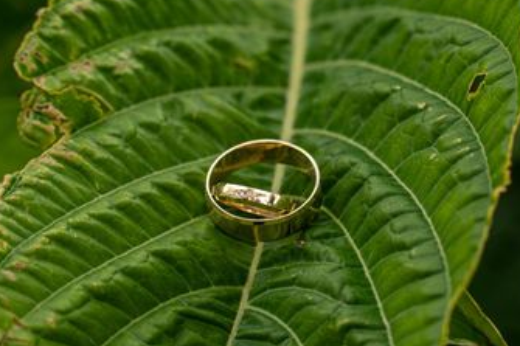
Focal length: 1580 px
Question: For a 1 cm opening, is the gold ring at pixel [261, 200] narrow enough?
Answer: Nope

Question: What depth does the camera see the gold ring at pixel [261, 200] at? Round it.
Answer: About 30 cm

